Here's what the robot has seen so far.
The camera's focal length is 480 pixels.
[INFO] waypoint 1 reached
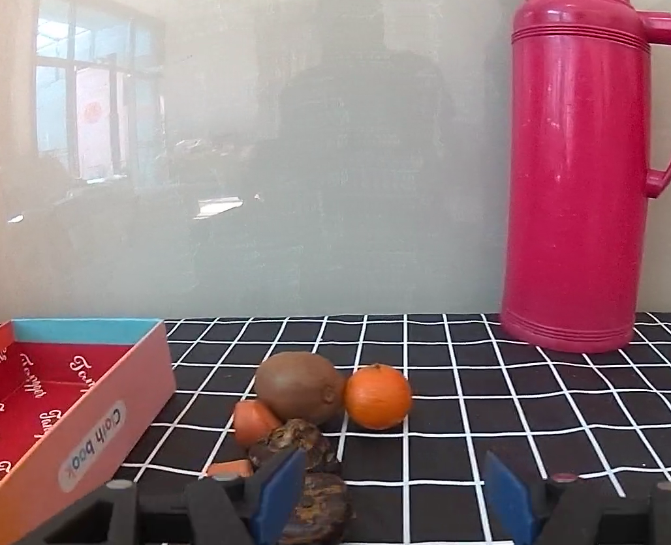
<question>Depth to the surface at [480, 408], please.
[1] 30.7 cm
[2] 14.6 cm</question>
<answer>1</answer>
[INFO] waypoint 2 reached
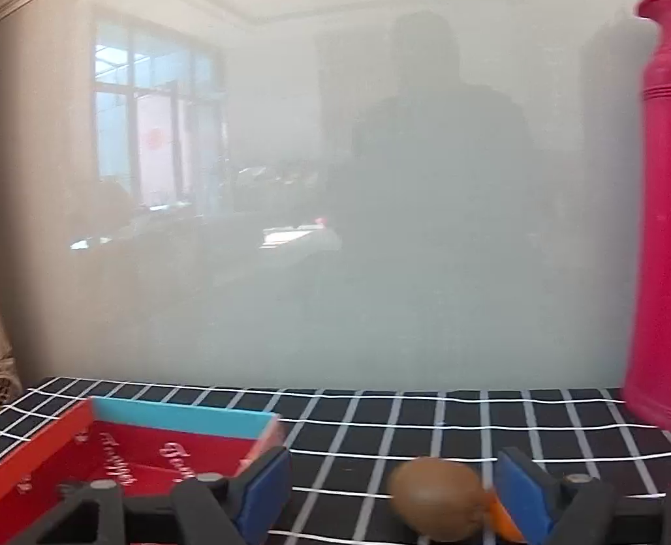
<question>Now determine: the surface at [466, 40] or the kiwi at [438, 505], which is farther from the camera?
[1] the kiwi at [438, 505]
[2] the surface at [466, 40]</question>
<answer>2</answer>
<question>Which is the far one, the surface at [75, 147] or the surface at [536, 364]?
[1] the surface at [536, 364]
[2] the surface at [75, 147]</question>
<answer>2</answer>
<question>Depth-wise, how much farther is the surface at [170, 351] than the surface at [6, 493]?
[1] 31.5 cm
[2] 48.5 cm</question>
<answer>1</answer>
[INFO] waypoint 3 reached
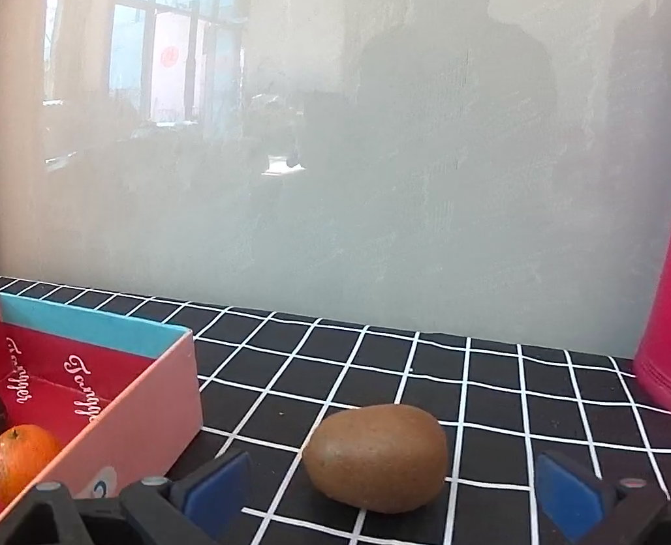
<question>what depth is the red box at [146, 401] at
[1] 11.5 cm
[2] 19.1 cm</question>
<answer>2</answer>
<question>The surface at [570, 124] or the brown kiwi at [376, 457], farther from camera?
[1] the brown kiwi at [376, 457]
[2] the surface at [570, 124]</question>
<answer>2</answer>
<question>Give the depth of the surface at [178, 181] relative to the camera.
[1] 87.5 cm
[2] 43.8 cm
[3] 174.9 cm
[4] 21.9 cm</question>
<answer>2</answer>
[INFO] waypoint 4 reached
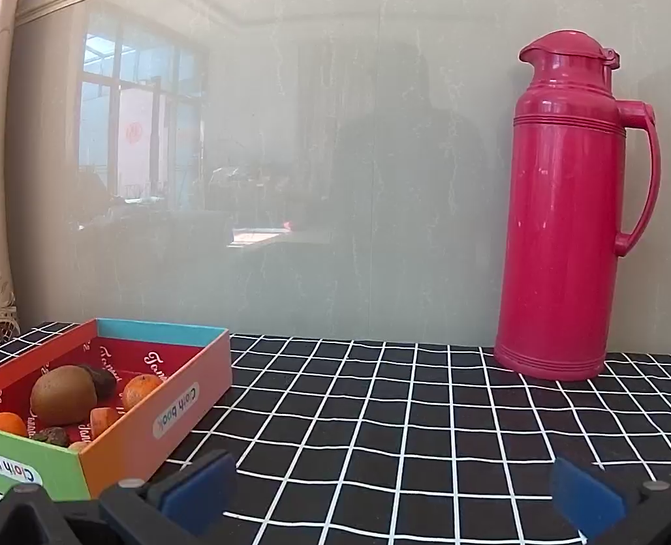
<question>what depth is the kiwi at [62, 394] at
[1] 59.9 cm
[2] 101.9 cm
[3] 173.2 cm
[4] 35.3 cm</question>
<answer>4</answer>
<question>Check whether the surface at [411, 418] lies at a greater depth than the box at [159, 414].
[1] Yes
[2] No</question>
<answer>1</answer>
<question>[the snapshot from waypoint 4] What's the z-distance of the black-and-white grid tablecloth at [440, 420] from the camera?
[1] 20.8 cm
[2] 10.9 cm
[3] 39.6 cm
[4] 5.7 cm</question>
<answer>3</answer>
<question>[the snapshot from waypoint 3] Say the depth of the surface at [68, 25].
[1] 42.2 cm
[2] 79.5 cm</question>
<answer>1</answer>
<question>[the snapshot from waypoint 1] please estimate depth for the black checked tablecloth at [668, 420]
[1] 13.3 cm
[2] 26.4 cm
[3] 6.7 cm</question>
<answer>2</answer>
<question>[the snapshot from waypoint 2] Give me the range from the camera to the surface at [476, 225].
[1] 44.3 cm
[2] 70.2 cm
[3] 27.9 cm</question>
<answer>1</answer>
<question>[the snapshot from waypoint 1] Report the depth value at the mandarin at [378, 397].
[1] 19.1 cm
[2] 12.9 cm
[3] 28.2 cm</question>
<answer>3</answer>
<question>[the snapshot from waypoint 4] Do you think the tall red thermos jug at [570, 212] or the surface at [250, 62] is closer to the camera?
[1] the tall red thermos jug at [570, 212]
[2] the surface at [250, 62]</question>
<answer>1</answer>
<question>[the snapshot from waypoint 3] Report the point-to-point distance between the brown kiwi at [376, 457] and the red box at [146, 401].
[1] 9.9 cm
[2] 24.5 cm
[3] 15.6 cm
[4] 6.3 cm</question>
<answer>1</answer>
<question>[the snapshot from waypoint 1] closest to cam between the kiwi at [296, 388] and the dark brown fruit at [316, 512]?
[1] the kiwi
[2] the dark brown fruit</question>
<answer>2</answer>
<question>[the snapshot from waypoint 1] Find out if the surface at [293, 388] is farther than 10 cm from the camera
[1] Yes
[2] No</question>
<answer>1</answer>
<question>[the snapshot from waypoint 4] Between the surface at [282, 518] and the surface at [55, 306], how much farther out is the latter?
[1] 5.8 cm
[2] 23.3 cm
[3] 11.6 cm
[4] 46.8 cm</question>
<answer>4</answer>
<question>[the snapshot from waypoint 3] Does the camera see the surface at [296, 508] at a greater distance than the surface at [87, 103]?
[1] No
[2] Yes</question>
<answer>1</answer>
